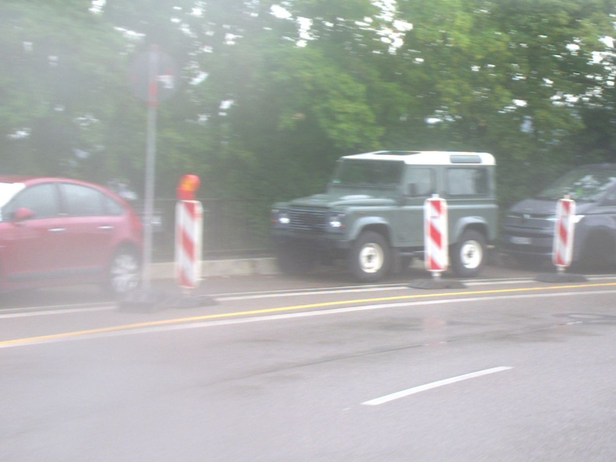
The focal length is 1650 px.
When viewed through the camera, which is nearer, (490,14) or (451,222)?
(451,222)

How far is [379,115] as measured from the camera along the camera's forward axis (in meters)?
27.2

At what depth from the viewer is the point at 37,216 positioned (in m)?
18.6

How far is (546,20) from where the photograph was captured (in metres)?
31.0

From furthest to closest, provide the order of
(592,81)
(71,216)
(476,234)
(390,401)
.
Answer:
(592,81) > (476,234) > (71,216) > (390,401)

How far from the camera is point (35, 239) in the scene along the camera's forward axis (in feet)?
61.3

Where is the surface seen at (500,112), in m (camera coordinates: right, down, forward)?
(3.71, -2.26, 31.81)

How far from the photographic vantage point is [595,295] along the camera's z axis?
2388 cm

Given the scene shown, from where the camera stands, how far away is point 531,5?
30.9 metres

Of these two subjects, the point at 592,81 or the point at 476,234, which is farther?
the point at 592,81

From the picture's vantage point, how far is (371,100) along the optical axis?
89.6ft

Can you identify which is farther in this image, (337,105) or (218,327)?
(337,105)

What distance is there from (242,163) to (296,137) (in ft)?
5.22

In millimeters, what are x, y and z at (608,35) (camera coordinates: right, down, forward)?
(5532, -3573, 30477)

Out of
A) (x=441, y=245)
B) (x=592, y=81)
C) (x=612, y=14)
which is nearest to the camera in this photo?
(x=441, y=245)

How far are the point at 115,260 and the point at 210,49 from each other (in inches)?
412

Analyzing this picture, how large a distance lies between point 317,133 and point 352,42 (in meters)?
2.16

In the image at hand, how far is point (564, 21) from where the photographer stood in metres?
30.8

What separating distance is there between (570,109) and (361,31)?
8597 millimetres

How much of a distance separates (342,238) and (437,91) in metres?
9.45

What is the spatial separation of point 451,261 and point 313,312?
454 cm

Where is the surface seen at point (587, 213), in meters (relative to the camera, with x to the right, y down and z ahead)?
(4.32, -0.27, 25.63)

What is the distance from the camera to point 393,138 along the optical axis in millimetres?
28623
